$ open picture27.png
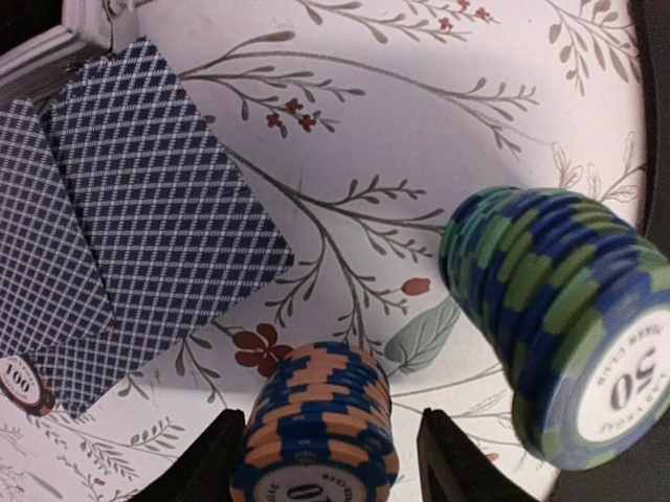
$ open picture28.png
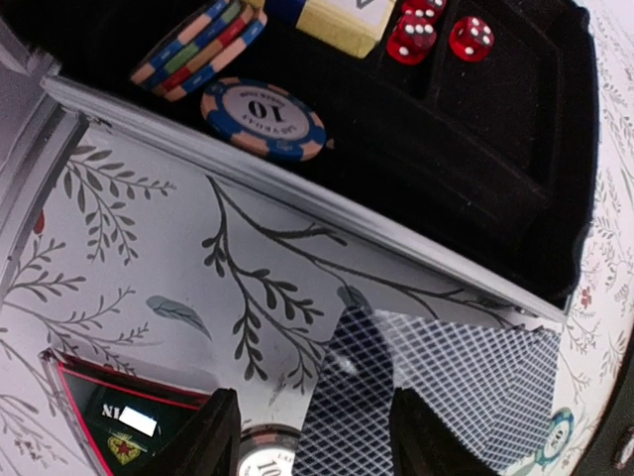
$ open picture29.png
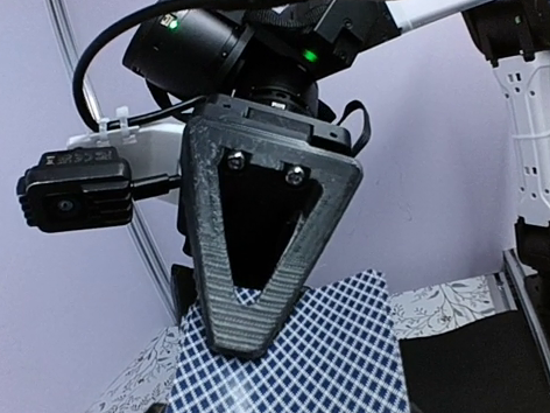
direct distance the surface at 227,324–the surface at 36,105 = 798 mm
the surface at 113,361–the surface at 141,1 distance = 737 mm
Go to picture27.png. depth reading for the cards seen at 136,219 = 71 mm
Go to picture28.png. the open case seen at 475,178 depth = 124 mm
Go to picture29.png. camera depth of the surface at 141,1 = 715 mm
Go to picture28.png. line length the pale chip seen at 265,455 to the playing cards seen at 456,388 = 74 mm
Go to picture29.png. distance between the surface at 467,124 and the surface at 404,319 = 337 mm
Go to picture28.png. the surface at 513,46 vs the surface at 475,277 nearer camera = the surface at 475,277
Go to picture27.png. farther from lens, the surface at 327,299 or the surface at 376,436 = the surface at 327,299
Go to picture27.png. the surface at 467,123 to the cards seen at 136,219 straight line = 88 mm
